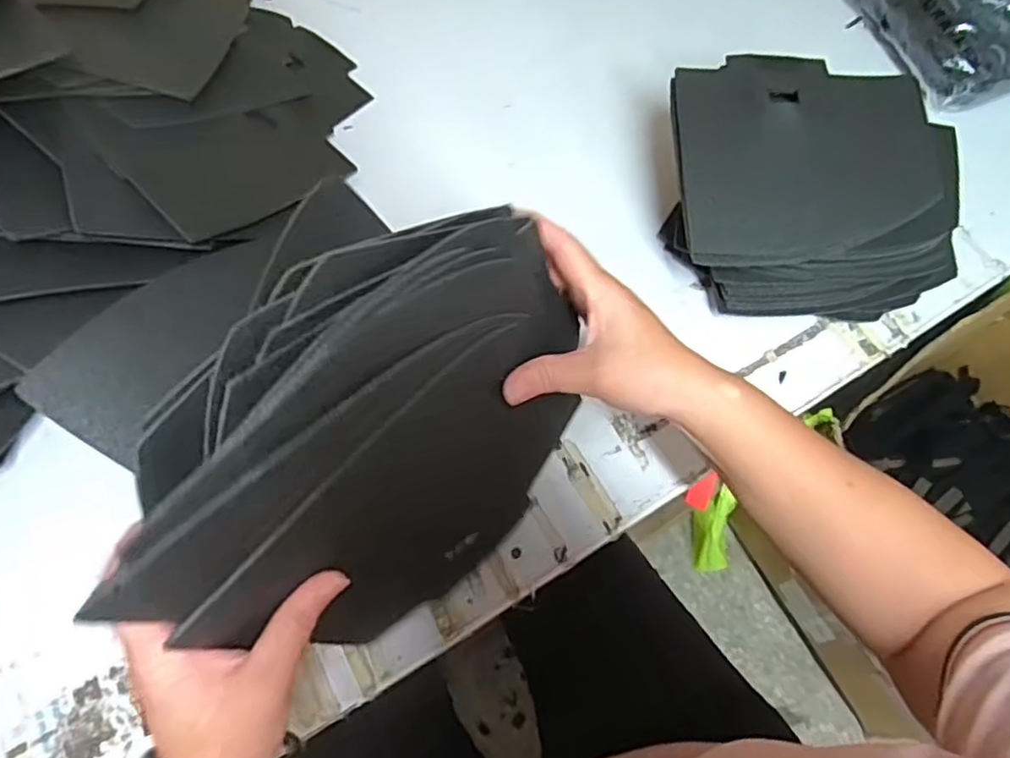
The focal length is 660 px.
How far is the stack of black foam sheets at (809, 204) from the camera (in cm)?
60.1
